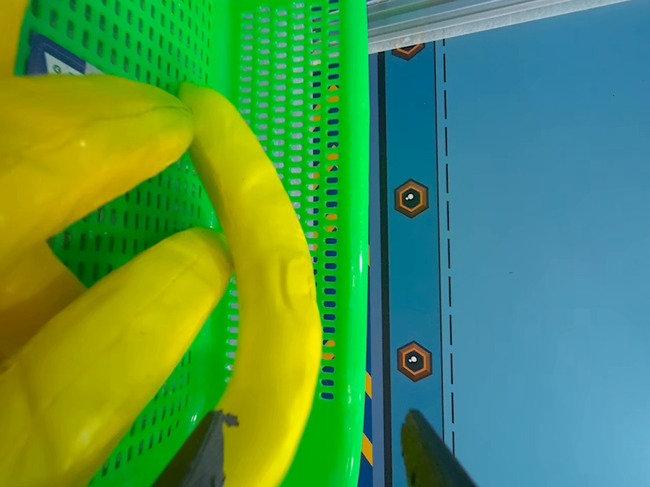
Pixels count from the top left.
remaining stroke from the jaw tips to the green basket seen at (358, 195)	14.5 cm
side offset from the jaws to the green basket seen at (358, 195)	Right 2.6 cm
